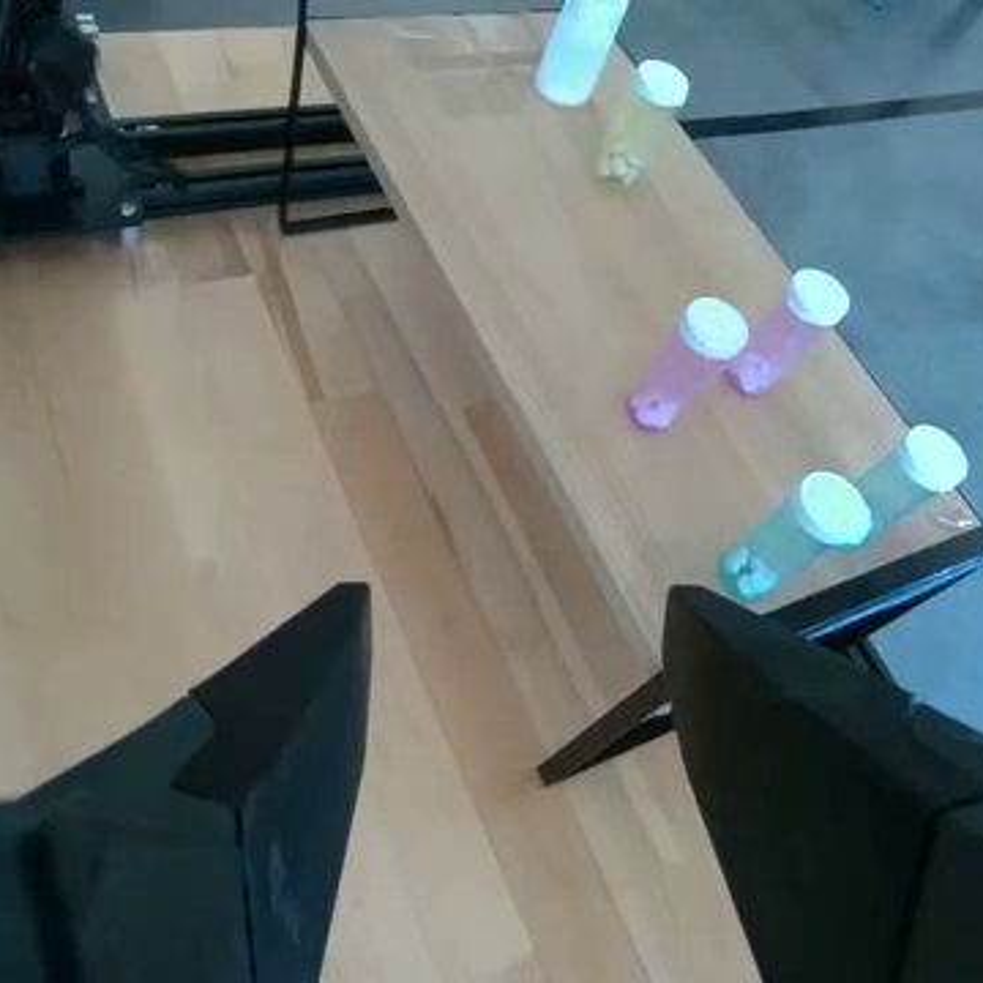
**Follow the gripper's pointing line: does it get within 5 cm of the pink bottle at (708, 342)?**
No

**How far is the pale round bottle cap at (834, 520) from the end effector fingertips, in cm? Number only.**
24.6

**how far till the fingertips are even with the pink bottle at (708, 342)
(Unit: cm) Number only.**
25.0

